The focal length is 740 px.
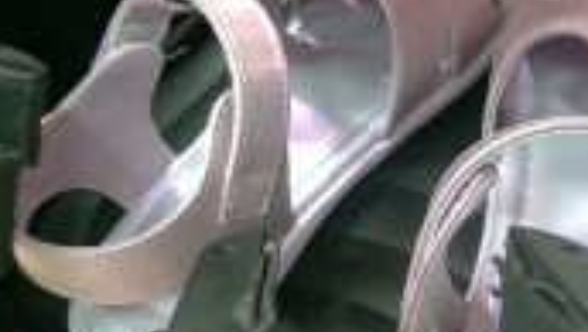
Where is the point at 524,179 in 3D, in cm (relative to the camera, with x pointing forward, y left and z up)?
(17.2, -5.4, -0.3)

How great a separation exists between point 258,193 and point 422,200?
0.059 m

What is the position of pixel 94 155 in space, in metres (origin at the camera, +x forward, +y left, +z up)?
(0.196, 0.052, 0.002)

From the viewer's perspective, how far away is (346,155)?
0.197 meters

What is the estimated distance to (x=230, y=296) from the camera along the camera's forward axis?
0.279ft

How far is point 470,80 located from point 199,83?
0.326ft

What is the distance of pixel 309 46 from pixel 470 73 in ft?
0.151

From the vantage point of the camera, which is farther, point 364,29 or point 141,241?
point 364,29

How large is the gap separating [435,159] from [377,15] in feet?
0.141

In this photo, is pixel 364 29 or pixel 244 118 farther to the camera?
pixel 364 29

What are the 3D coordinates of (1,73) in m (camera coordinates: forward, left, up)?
(0.152, 0.058, 0.018)

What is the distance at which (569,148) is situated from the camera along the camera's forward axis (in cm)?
17.0

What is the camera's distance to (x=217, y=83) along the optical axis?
0.852 feet

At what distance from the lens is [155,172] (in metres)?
0.208

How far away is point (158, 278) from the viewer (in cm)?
16.1

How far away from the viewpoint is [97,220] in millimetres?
234

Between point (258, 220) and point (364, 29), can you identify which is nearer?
point (258, 220)

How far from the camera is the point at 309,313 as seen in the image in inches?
7.59

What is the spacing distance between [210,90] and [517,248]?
0.555 feet

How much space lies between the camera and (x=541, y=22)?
16.1 centimetres
